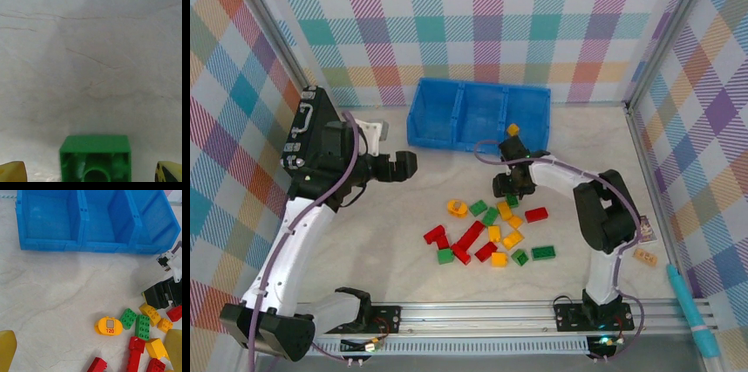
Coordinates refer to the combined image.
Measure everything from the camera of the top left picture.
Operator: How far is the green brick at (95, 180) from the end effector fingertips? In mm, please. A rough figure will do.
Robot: Looks like 8 mm.
